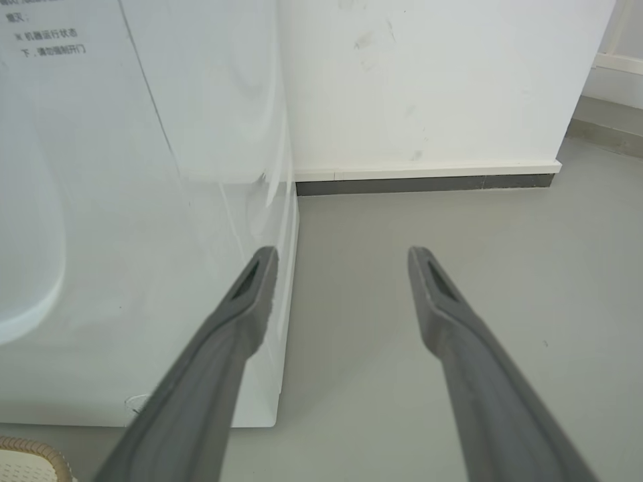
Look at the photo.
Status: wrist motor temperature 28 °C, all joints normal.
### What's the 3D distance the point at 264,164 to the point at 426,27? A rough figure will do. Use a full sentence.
In the real scene, the point at 264,164 and the point at 426,27 are separated by 498 mm, point to point.

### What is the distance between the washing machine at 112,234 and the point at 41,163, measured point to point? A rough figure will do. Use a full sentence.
distance from the washing machine at 112,234 to the point at 41,163 is roughly 59 mm

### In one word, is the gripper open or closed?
Open

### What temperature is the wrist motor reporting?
The wrist motor is reporting 28 °C.

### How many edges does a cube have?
A cube has 12 edges.

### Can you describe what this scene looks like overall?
A glossy white appliance with some Chinese text near its top stands on a plain grey floor at the left. Behind it is a white wall with a few scuff marks and a dark strip along its base. Two grey gripper fingers reach in from the bottom, and the edge of a woven-looking item shows in the lower left corner.

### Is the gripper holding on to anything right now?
No, nothing.

